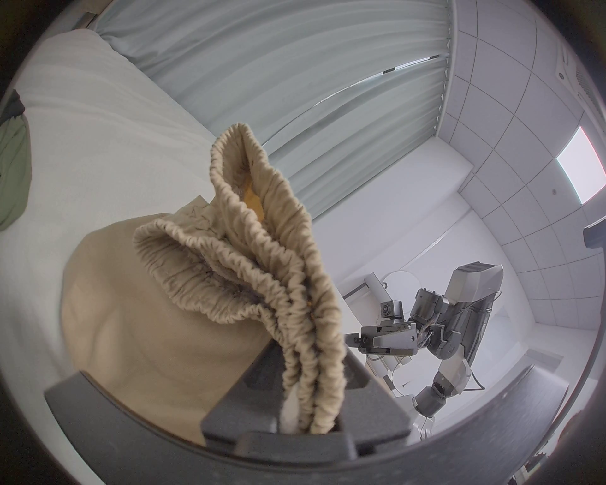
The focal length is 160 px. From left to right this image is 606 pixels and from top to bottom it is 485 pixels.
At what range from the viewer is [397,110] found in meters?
1.242

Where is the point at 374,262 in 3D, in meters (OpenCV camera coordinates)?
(1.101, 0.307, 2.376)

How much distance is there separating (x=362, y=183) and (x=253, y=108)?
1.702 metres

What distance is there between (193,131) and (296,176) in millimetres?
1063

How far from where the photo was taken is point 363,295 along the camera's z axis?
2.398 metres

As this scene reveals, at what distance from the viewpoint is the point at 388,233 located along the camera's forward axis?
6.721 ft

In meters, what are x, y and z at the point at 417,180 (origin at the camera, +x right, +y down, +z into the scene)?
(1.615, -0.884, 1.931)

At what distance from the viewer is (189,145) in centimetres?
43.6

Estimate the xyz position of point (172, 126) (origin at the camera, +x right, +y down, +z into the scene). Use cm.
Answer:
(-44.8, -39.9, 38.8)

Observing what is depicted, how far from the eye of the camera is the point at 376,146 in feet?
5.231

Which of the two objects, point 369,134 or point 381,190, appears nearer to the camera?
point 369,134

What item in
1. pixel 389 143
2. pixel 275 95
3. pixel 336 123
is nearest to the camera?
pixel 275 95

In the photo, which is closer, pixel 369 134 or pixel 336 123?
pixel 336 123

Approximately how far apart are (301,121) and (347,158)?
28.41 inches

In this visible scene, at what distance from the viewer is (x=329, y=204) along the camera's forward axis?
7.009 feet

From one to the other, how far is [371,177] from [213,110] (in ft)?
6.609

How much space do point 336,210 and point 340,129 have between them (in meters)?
1.122

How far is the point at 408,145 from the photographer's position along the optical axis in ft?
5.948

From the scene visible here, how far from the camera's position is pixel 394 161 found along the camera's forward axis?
198.7cm

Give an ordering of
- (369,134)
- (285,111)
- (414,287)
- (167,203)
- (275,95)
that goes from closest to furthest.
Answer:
(167,203), (275,95), (285,111), (369,134), (414,287)

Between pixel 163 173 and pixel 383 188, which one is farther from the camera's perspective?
pixel 383 188

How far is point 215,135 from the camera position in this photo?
2.869ft

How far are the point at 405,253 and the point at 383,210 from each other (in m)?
0.854
